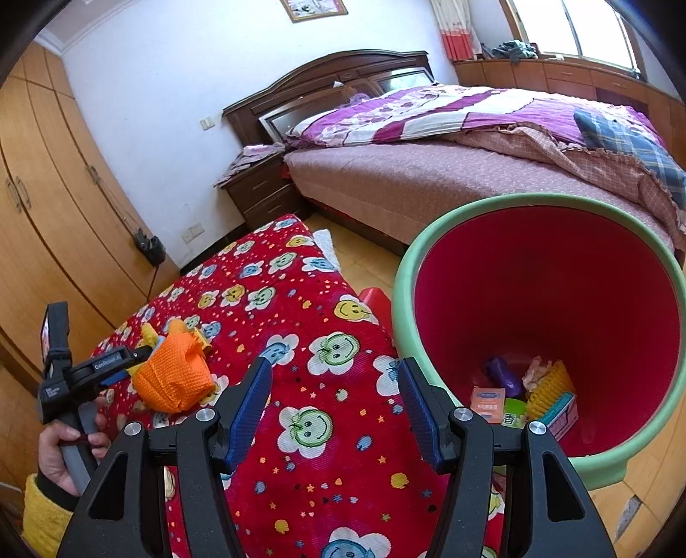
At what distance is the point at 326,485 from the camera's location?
0.386 ft

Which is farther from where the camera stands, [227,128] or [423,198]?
[227,128]

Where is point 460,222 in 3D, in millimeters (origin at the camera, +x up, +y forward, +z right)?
(64, 211, 109)

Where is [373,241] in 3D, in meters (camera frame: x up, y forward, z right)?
(0.249, 1.237, 0.174)

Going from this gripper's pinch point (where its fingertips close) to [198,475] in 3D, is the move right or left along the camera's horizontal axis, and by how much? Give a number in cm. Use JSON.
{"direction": "left", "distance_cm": 3.6}

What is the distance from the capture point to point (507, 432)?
0.07 m

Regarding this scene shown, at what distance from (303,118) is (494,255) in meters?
1.89

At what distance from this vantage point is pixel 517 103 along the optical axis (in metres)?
0.80

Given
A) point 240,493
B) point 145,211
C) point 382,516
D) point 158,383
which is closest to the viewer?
point 382,516

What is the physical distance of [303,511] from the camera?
11.0 cm

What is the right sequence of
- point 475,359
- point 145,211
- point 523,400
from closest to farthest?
point 523,400, point 475,359, point 145,211

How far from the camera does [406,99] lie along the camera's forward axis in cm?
147.0

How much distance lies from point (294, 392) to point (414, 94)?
210.8 cm

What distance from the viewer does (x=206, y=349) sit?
23.8 cm

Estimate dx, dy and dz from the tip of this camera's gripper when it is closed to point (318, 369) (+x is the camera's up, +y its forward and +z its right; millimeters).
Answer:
(-15, 47, -14)

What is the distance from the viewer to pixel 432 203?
668 mm

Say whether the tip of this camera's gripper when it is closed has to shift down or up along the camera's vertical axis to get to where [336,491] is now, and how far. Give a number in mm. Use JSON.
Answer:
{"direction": "down", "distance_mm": 69}

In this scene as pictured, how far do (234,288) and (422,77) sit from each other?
9.189ft

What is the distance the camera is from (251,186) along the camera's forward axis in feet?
4.95

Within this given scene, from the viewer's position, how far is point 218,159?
1.60 metres

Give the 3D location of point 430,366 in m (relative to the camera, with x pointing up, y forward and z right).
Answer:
(-0.037, 0.126, 0.048)

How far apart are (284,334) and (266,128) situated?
1.84 m

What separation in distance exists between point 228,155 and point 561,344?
2.04 meters

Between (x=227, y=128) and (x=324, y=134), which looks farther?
(x=227, y=128)

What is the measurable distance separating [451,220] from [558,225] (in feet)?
0.40

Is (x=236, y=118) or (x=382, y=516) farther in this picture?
(x=236, y=118)

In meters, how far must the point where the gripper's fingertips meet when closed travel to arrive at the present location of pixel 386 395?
0.04
